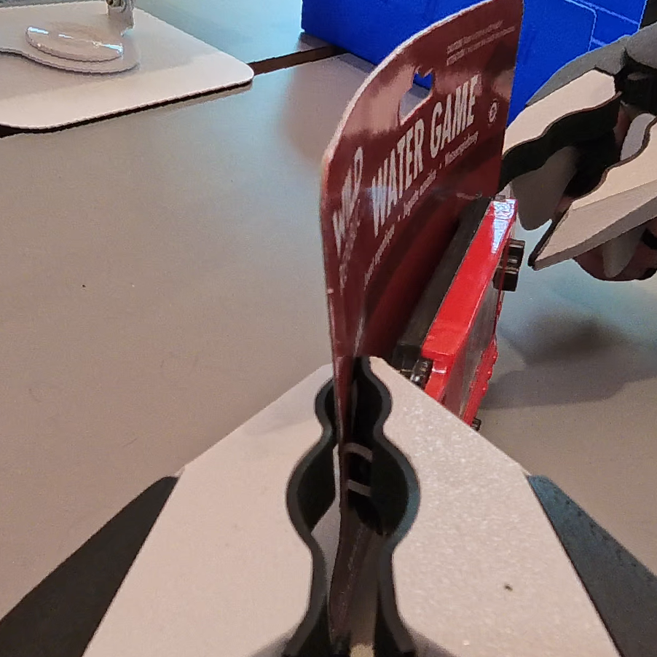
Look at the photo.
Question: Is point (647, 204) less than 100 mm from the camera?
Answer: nope

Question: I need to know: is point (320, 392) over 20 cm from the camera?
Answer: nope

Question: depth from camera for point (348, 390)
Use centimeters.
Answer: approx. 12.2 cm

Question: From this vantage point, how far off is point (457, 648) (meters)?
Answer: approx. 0.062 m

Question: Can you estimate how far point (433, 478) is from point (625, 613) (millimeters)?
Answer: approx. 34 mm

